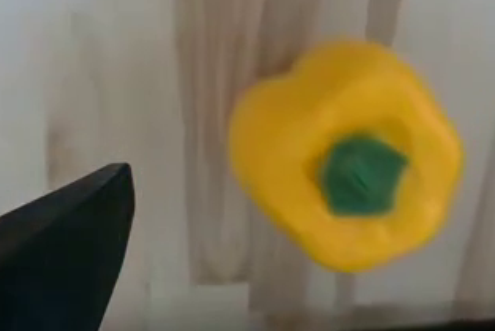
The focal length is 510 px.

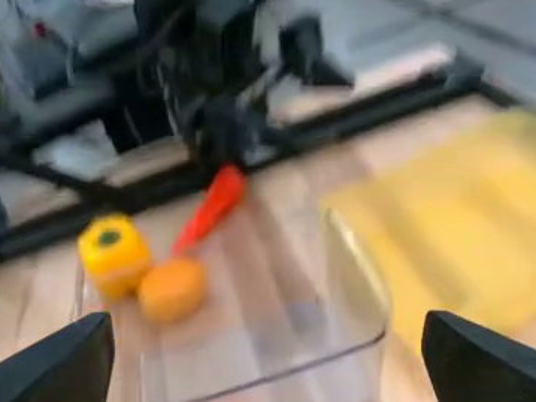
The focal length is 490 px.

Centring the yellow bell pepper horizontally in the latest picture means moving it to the right.
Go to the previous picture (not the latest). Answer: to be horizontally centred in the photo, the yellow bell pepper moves left.
